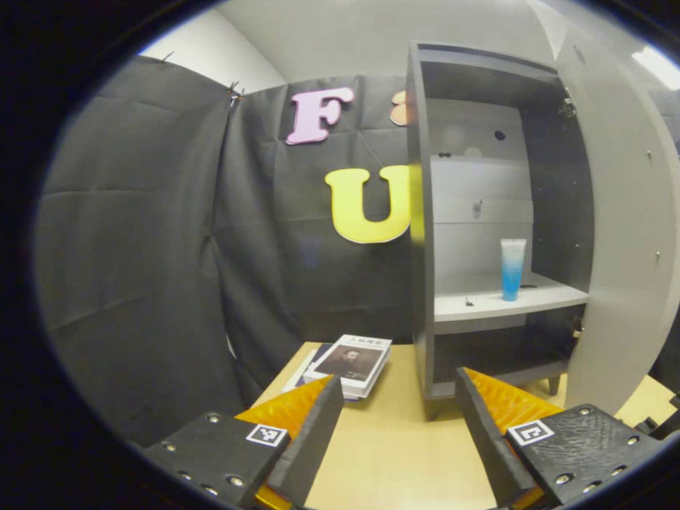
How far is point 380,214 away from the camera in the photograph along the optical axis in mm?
910

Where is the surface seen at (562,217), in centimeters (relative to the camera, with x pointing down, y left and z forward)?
(-11.3, -54.3, 41.7)

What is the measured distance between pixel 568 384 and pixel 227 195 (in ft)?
4.56

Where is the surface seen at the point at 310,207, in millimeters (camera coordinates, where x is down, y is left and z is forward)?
(-211, 122, 959)

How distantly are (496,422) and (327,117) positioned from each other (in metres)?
1.22

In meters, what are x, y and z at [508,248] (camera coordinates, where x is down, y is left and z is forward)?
(-0.016, -0.322, 0.392)

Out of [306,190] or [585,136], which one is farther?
[306,190]

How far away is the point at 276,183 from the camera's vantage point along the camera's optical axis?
98.3 cm

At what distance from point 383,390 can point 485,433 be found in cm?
67.5

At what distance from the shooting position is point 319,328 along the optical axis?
99.1 centimetres

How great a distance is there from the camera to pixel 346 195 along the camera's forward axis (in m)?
0.93

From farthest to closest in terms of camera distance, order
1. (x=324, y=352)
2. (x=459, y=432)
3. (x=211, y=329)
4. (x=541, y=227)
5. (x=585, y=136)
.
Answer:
(x=211, y=329), (x=324, y=352), (x=541, y=227), (x=459, y=432), (x=585, y=136)

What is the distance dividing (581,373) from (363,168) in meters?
1.04

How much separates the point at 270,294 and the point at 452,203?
2.645 ft

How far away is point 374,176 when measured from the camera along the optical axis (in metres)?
0.92

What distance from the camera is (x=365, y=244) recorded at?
91.8cm

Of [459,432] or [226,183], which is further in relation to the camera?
[226,183]

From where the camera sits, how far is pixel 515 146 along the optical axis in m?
0.56

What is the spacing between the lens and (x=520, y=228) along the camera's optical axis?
588 millimetres

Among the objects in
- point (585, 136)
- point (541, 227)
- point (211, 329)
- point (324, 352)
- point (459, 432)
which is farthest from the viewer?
point (211, 329)

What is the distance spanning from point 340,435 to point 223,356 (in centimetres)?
66.9

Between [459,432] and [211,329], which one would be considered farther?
[211,329]

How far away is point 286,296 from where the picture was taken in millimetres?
996
